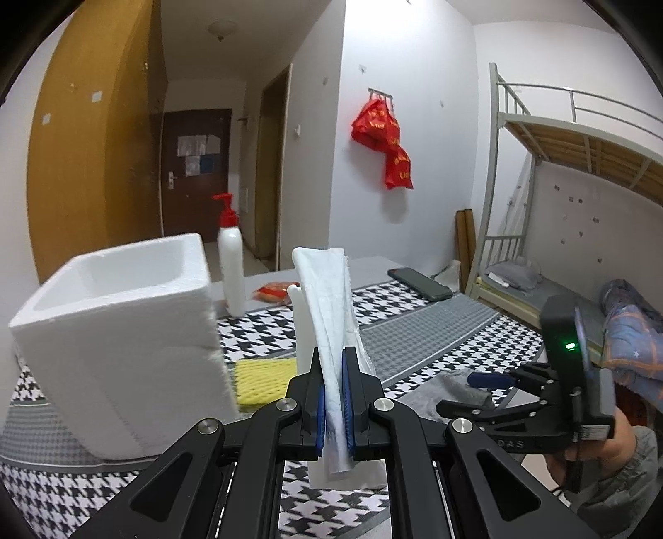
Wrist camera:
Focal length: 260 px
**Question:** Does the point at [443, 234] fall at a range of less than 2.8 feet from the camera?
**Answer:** no

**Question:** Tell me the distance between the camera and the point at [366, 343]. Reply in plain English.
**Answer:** Its depth is about 1.2 feet.

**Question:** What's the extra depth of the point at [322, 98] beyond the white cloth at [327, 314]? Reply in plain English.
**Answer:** 3.7 feet, approximately.

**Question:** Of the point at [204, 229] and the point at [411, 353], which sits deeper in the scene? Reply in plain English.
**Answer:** The point at [204, 229].

